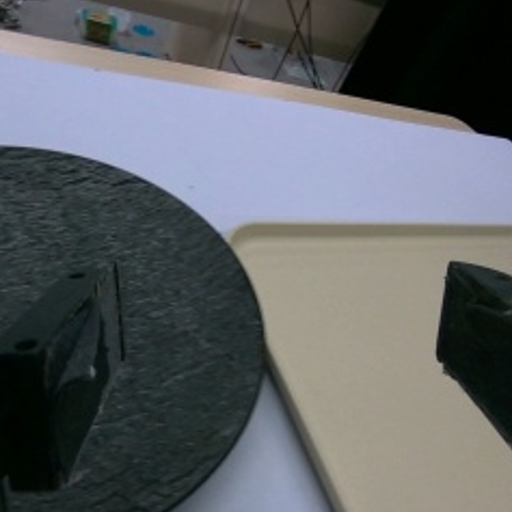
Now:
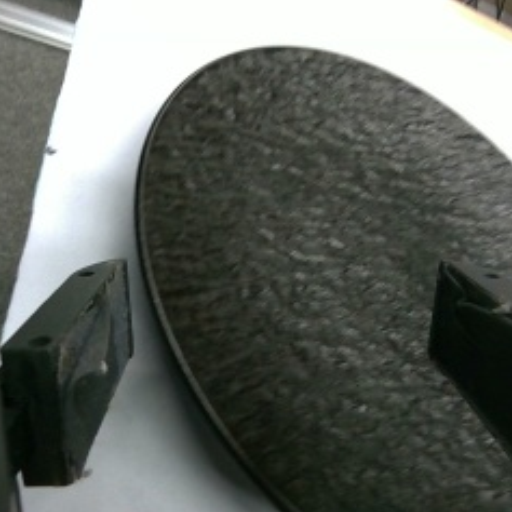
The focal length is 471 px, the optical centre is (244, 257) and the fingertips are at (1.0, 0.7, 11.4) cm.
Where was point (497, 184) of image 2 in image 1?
[156, 213]
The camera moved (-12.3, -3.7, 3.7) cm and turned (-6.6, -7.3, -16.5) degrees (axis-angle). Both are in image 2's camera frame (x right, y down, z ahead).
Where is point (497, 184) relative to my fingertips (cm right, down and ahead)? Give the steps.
In image 1: (156, 213)
Lens distortion: small
With the camera's turn undone = (156, 213) rotated by (6.6, 7.3, 16.5) degrees = (239, 144)
Disparity in x = 239 - 497 = -258 px
Pixels from centre = 239 - 244 = -5 px
Depth = (focal length * move right - pixels from centre * move ahead) / disparity = (471 * (-12.3) - (-5) * 3.7) / (-258) = (-5793.3 - (-18.5)) / (-258) = -5774.8 / (-258) = 22.4 cm
Right of the camera ≈ 12.2 cm
Down from the camera ≈ -3.5 cm
From the fingertips = (right, down, depth) - fingertips = (12.2, -3.5, 22.4) - (1.0, 0.7, 11.4) = (11.2, -4.2, 11.0) cm
Between the fingers? no
